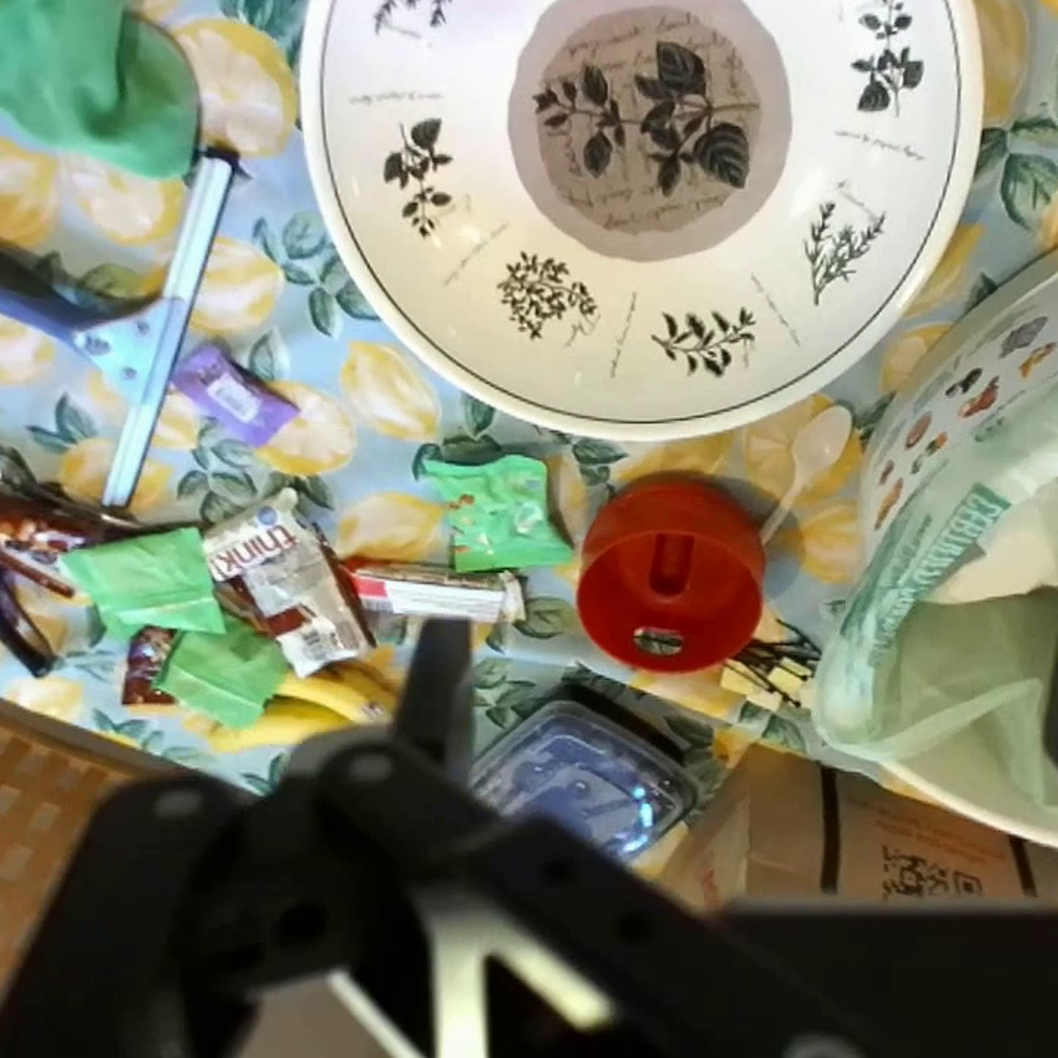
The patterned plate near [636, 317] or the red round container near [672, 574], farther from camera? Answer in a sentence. Measured from the camera, the farther of the patterned plate near [636, 317] and the red round container near [672, 574] is the red round container.
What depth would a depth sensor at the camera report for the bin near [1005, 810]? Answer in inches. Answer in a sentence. The depth of the bin near [1005, 810] is 21.4 inches.
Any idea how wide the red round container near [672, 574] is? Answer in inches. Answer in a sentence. The width of the red round container near [672, 574] is 4.7 inches.
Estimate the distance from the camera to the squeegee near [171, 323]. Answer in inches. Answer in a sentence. From the lens, the squeegee near [171, 323] is about 28.0 inches away.
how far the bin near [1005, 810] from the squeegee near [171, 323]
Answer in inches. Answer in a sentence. The 3D distance between the bin near [1005, 810] and the squeegee near [171, 323] comes to 22.8 inches.
